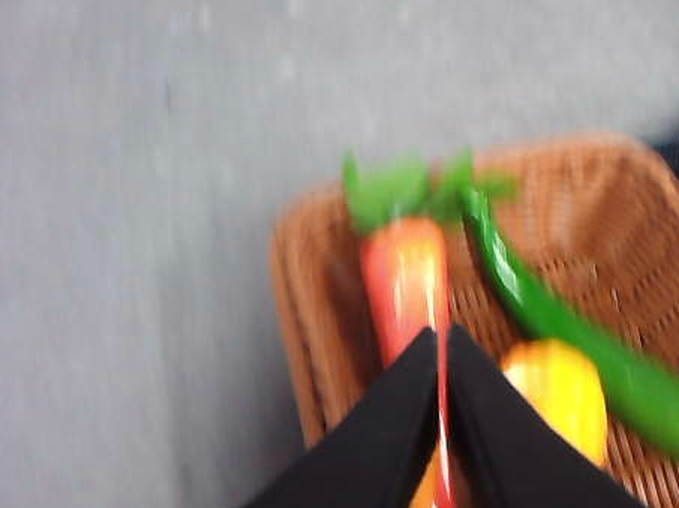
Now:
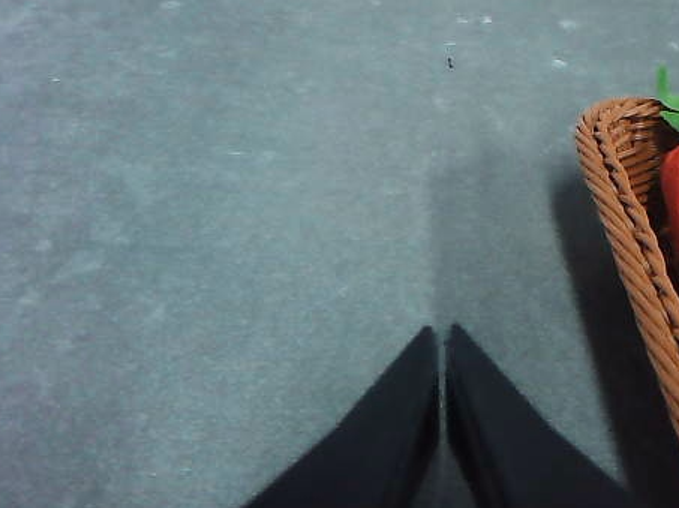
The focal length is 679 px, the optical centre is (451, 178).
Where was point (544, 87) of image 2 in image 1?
[273, 108]
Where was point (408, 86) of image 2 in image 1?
[122, 144]
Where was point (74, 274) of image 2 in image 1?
out of view
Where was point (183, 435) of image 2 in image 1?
out of view
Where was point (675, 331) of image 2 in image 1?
hidden
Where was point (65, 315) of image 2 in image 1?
out of view
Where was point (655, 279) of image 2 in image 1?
hidden
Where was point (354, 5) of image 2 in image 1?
[47, 28]
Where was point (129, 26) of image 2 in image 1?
out of view
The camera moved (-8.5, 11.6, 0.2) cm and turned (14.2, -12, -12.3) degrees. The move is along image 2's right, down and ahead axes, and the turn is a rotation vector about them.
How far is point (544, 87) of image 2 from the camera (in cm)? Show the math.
Same point in image 1: (273, 108)
Lens distortion: small
Corrected for the turn = (273, 108) rotated by (-14.2, 12, 12.3) degrees = (419, 256)
Disparity in y = 256 - 87 = 169 px
Pixels from centre = 256 - 178 = 78 px
Depth = (focal length × move down - pixels from centre × move ahead) / disparity = (679 × 11.6 - 78 × 0.2) / 169 = (7876.4 - 15.6) / 169 = 7860.8 / 169 = 46.5 cm
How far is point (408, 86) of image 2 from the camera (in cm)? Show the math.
Same point in image 1: (122, 144)
Lens distortion: small
Corrected for the turn = (122, 144) rotated by (-14.2, 12, 12.3) degrees = (278, 259)
Disparity in y = 259 - 86 = 173 px
Pixels from centre = 259 - 178 = 81 px
Depth = (focal length × move down - pixels from centre × move ahead) / disparity = (679 × 11.6 - 81 × 0.2) / 173 = (7876.4 - 16.2) / 173 = 7860.2 / 173 = 45.4 cm
